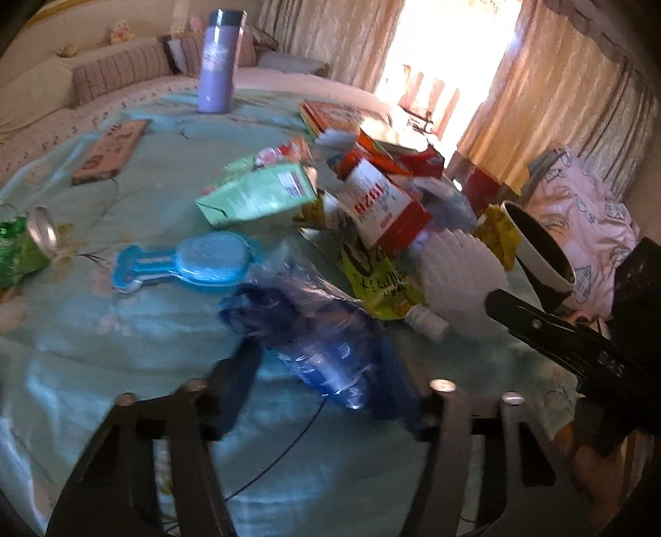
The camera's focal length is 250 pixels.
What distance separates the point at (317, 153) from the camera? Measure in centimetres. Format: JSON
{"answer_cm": 29.6}
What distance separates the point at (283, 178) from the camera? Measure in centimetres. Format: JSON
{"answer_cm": 15.8}
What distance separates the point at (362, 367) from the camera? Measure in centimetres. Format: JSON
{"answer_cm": 9.7}
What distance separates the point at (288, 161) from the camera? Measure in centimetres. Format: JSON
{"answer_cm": 15.7}
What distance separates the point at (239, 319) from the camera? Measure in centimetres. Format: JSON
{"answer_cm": 9.4}
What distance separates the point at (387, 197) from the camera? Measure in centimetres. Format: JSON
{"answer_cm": 17.8}
